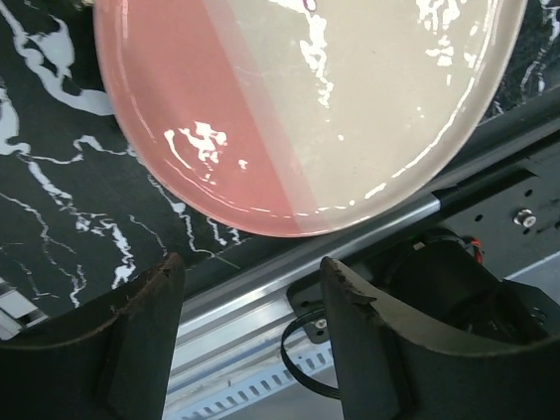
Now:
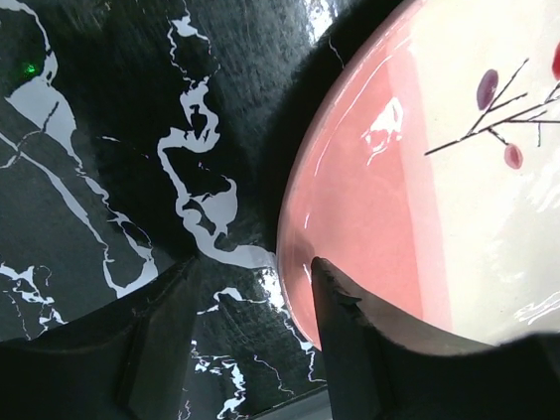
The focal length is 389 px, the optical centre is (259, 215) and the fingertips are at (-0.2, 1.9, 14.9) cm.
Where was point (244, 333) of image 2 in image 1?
[114, 188]
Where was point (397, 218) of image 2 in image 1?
[216, 61]
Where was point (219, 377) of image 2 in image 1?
[103, 239]
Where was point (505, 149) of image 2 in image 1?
out of view
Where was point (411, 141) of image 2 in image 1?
out of view
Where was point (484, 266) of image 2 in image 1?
[317, 117]
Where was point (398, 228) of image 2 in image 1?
[218, 69]
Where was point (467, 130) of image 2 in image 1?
out of view
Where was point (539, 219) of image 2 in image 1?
[353, 66]
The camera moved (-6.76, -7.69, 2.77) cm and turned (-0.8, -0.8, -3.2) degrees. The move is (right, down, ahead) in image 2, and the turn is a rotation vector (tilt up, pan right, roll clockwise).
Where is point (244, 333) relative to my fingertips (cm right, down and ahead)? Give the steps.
In image 1: (114, 188)
Lens distortion: small
Corrected for the turn = (114, 188) rotated by (0.8, 0.8, 3.2) degrees = (122, 175)
Shift in y = 175 - 333 = -158 px
Pixels from centre = 175 - 215 = -40 px
Depth = (focal length · move down - pixels from centre · move ahead) / shift = (389 · (-7.69) - (-40) · 2.77) / (-158) = (-2991.41 - (-110.8)) / (-158) = -2880.61 / (-158) = 18.2 cm
Right of the camera = (x - centre x) · depth / focal length = (244 - 259) · 18.2 / 389 = -0.7 cm
Down from the camera = (y - centre y) · depth / focal length = (333 - 215) · 18.2 / 389 = 5.5 cm
Offset = (right, down, depth) - fingertips = (-0.7, 5.5, 18.2) - (-0.2, 1.9, 14.9) = (-0.5, 3.6, 3.3) cm
Between the fingers? no
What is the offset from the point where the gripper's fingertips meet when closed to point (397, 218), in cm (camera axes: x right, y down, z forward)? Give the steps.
In image 1: (216, 61)
Lens distortion: small
Corrected for the turn = (216, 61) rotated by (0.8, 0.8, 3.2) degrees = (230, 53)
Shift in x = 230 - 397 = -167 px
Pixels from centre = 230 - 259 = -29 px
Depth = (focal length · move right - pixels from centre · move ahead) / shift = (389 · (-6.76) - (-29) · 2.77) / (-167) = (-2629.64 - (-80.33)) / (-167) = -2549.31 / (-167) = 15.3 cm
Right of the camera = (x - centre x) · depth / focal length = (397 - 259) · 15.3 / 389 = 5.4 cm
Down from the camera = (y - centre y) · depth / focal length = (218 - 215) · 15.3 / 389 = 0.1 cm
Offset = (right, down, depth) - fingertips = (5.4, 0.1, 15.3) - (-0.2, 1.9, 14.9) = (5.6, -1.8, 0.4) cm
Between the fingers? no
